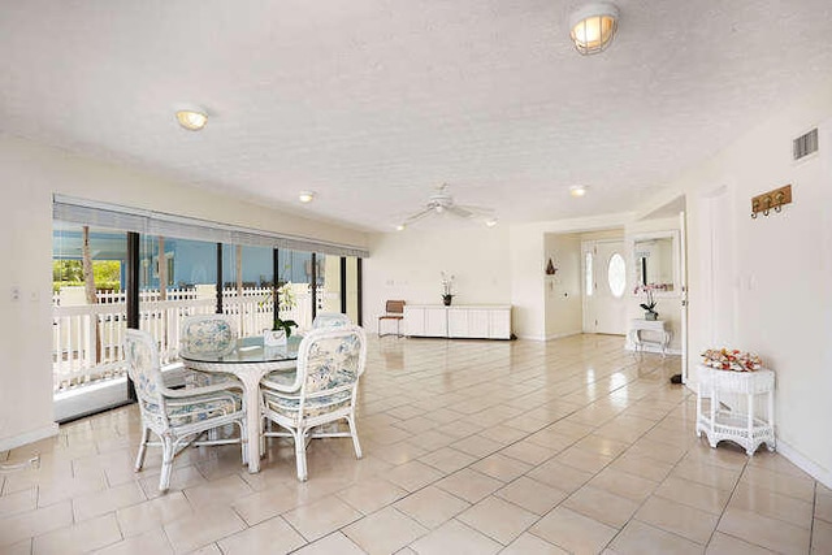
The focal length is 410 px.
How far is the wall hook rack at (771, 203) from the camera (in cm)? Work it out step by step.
Endpoints: (750, 209), (792, 195)
Actual span ~ 30.0 cm
Span in pixels = sqrt((792 - 750)**2 + (209 - 195)**2) = 44 px
Distance = focal length * actual span / span in pixels = 410 * 30.0 / 44 = 279.5 cm
